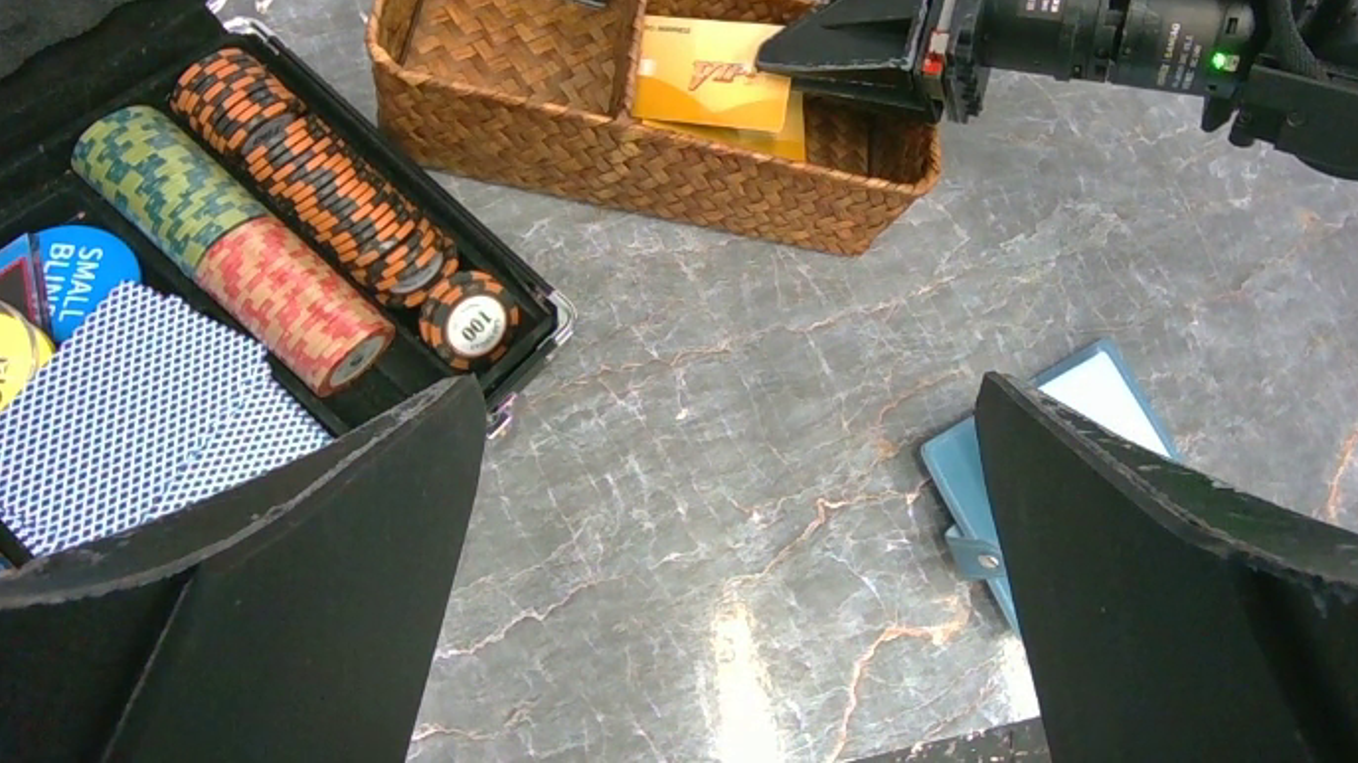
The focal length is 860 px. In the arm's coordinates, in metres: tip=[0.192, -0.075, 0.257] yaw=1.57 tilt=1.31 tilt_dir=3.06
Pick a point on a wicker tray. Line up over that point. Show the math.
Wicker tray: at (680, 178)
Spot straight below the gripper: (568, 559)
Error right in the image ≈ 0.033 m
Error up in the image ≈ 0.167 m
Image right, in the arm's axes = (cos(yaw), sin(yaw)) = (cos(1.57), sin(1.57)) = (0.001, 1.000)
Image up, in the arm's axes = (-sin(yaw), cos(yaw)) = (-1.000, 0.001)
Move = error right × image right + error up × image up = 0.033 × (0.001, 1.000) + 0.167 × (-1.000, 0.001) = (-0.167, 0.033) m
Goal = tip + move = (0.192, -0.075) + (-0.167, 0.033) = (0.025, -0.042) m
Distance to move = √((-0.167)² + 0.033²) = 0.170 m
Lined up already (within 0.02 m)? 0.170 ≥ 0.02, so no
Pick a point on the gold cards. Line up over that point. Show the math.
Gold cards: at (710, 82)
Spot straight below the gripper: (568, 559)
Error right in the image ≈ 0.046 m
Error up in the image ≈ 0.222 m
Image right, in the arm's axes = (cos(yaw), sin(yaw)) = (cos(1.57), sin(1.57)) = (0.001, 1.000)
Image up, in the arm's axes = (-sin(yaw), cos(yaw)) = (-1.000, 0.001)
Move = error right × image right + error up × image up = 0.046 × (0.001, 1.000) + 0.222 × (-1.000, 0.001) = (-0.222, 0.046) m
Goal = tip + move = (0.192, -0.075) + (-0.222, 0.046) = (-0.030, -0.029) m
Distance to move = √((-0.222)² + 0.046²) = 0.227 m
Lined up already (within 0.02 m)? 0.227 ≥ 0.02, so no
